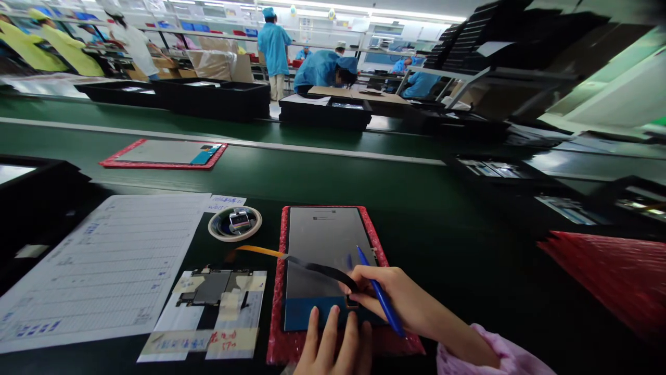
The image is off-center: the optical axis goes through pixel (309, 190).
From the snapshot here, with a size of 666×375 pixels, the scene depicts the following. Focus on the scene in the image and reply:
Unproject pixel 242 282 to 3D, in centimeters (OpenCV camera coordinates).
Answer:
(-10.5, 19.0, 25.2)

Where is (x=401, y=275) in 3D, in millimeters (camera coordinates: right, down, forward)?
(118, 145, 207)

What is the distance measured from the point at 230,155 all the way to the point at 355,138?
0.61 m

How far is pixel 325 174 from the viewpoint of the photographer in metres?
0.55

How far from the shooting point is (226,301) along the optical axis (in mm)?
231

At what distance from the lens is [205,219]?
342mm

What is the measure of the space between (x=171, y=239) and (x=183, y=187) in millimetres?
200

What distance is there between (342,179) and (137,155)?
680 millimetres

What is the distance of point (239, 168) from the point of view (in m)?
0.52

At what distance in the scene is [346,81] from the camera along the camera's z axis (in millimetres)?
1776

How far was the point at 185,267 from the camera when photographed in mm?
267

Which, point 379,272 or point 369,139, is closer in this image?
point 379,272

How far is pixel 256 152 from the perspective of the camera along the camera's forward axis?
57.8 centimetres

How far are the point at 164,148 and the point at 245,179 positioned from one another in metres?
0.35

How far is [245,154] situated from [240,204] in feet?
0.94

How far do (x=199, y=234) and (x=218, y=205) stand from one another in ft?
0.30

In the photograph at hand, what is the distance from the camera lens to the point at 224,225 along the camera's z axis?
1.096 ft

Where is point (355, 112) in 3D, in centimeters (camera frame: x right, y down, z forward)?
(21.1, -47.9, 74.4)

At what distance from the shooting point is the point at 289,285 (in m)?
0.25
